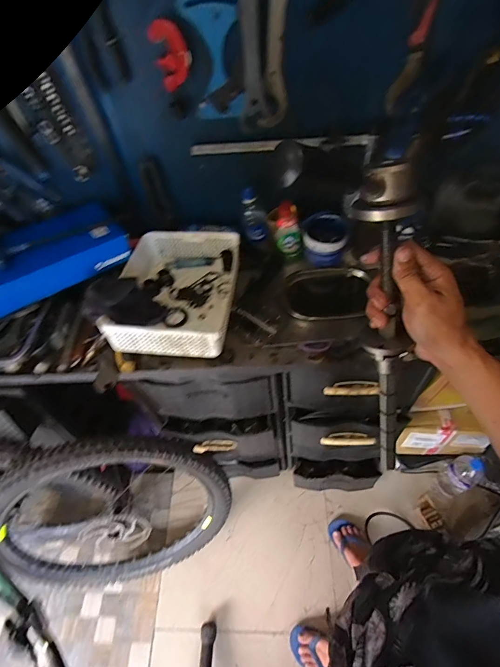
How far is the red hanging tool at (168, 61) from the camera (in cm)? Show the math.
Opposite edges: (157, 18), (180, 87)
Actual size across the view ≈ 13.2 cm
Apparent size = sqrt((180 - 157)^2 + (87 - 18)^2) = 73 px
Focal length ≈ 360 px
Depth = focal length * actual size / apparent size = 360 * 13.2 / 73 = 65.1 cm
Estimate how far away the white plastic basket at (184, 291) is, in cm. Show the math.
Opposite edges: (95, 320), (229, 320)
Actual size across the view ≈ 30.7 cm
Apparent size = 229 - 95 = 134 px
Depth = focal length * actual size / apparent size = 360 * 30.7 / 134 = 82.5 cm
